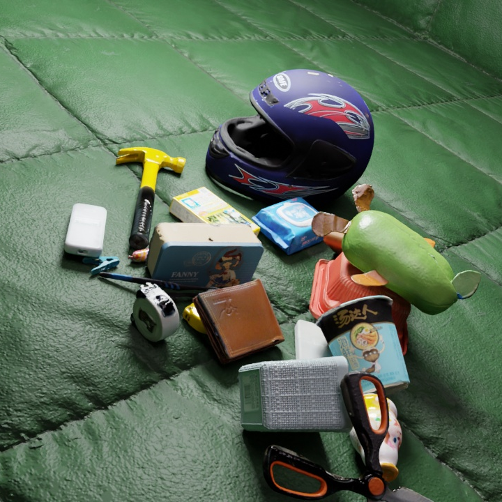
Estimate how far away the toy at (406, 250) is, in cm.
97.3
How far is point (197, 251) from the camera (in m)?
0.94
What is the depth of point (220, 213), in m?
1.09
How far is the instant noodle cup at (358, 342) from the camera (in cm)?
87.6
